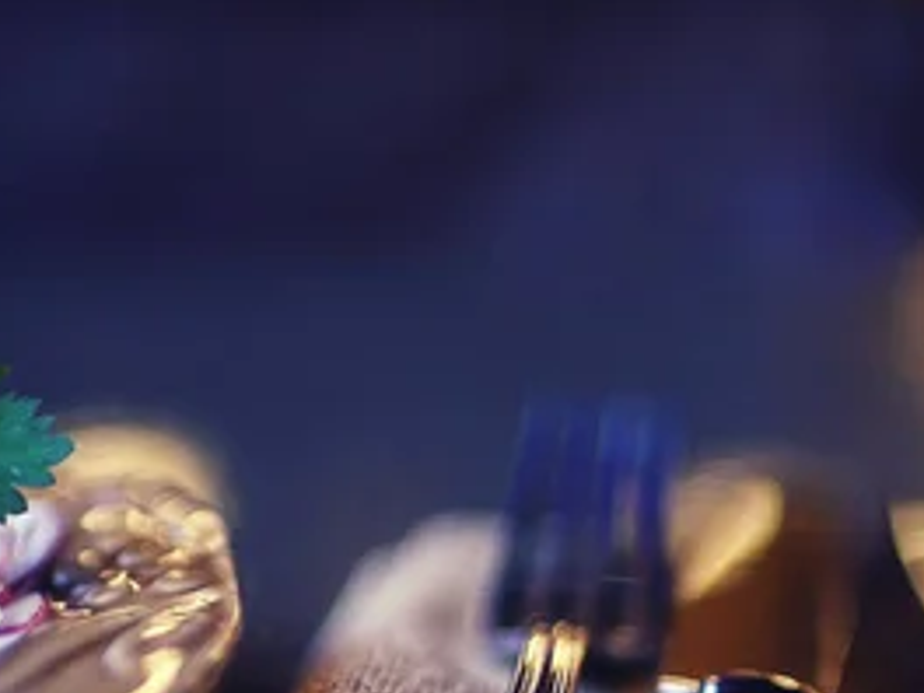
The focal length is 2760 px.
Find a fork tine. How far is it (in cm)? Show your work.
Position in the image: (635, 540)
Endpoints: (628, 673), (642, 404)
Size in the image = sqrt((642 - 628)^2 + (673 - 404)^2) = 269 px
Actual size ≈ 4.1 cm
Depth = focal length * actual size / size in the image = 2760 * 4.1 / 269 = 42.1 cm
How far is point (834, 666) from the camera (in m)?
0.36
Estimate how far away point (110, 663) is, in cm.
37.1
